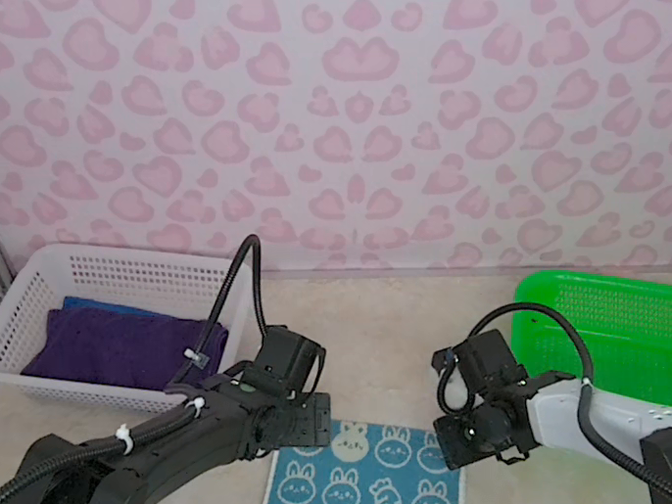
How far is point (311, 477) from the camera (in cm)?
97.8
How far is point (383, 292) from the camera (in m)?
1.22
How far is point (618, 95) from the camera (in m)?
1.02
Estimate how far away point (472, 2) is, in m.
0.93
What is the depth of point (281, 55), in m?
0.98
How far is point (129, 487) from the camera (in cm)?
50.9
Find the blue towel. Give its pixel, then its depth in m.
(70, 301), 1.168 m
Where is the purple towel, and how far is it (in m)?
(82, 345), 1.084 m
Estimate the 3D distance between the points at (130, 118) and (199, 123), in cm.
9.6
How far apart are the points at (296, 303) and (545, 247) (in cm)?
43.0
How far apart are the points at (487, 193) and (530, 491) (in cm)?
46.6
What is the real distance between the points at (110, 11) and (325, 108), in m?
0.31
